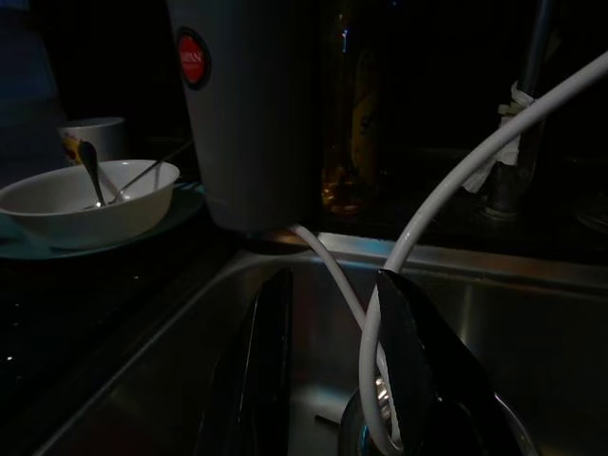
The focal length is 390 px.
From the look of it, the spot at pixel 277,154 is 347 millimetres from the camera.
The estimated depth of the spot at pixel 508,283 from the camera is 324 millimetres.
From the look of it, the spot at pixel 476,206 is 391 millimetres from the camera.
The range from the camera to the spot at pixel 102,412 is 250 millimetres.
From the camera's viewpoint, the closer of the spot at pixel 337,20 and the spot at pixel 432,395 is the spot at pixel 432,395.
The estimated depth of the spot at pixel 288,222 from the camera is 384 millimetres.
Measured in 3D, the distance from the spot at pixel 277,154 to the spot at pixel 432,395 is 299 millimetres.
Going straight from the spot at pixel 288,222 to the spot at pixel 102,412 covers 217 millimetres.
